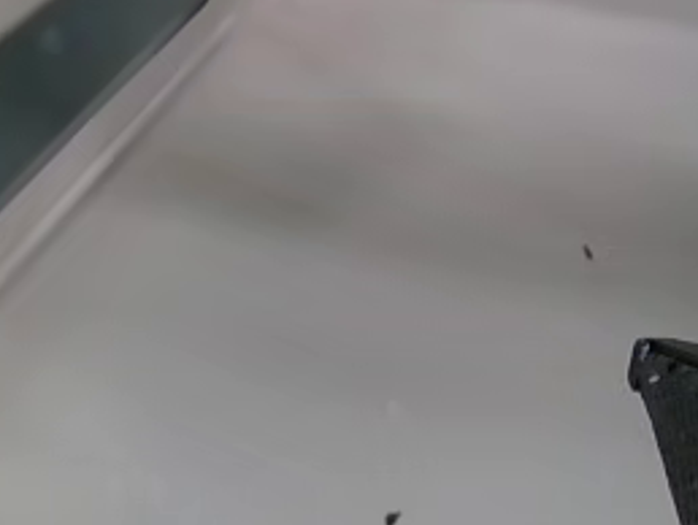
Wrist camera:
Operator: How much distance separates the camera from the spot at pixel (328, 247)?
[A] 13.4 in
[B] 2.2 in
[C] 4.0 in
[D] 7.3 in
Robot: A
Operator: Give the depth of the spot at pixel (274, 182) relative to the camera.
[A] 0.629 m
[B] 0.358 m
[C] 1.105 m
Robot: B
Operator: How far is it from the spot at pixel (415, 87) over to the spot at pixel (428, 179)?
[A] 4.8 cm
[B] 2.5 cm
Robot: A
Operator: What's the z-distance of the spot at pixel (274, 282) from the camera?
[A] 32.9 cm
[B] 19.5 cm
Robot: A
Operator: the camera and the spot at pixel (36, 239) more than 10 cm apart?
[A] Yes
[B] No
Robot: A
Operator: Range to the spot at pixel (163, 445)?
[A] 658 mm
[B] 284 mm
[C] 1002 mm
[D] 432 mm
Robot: B
